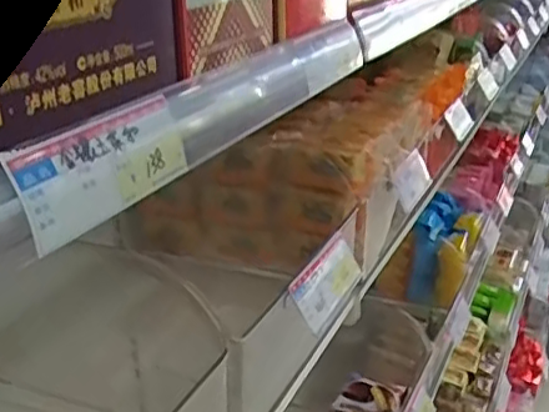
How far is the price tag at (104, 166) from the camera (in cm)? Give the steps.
Endpoints: (21, 205), (182, 138)
Actual size ≈ 7.7 cm
Size in pixels = √((182 − 21)² + (205 − 138)²) = 174 px
Focal length ≈ 690 px
Depth = focal length × actual size ÷ size in pixels = 690 × 7.7 ÷ 174 = 30.5 cm
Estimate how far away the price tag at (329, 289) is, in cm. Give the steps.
Endpoints: (353, 254), (300, 313)
Actual size ≈ 6.2 cm
Size in pixels = √((353 − 300)² + (313 − 254)²) = 79 px
Depth = focal length × actual size ÷ size in pixels = 690 × 6.2 ÷ 79 = 54.2 cm
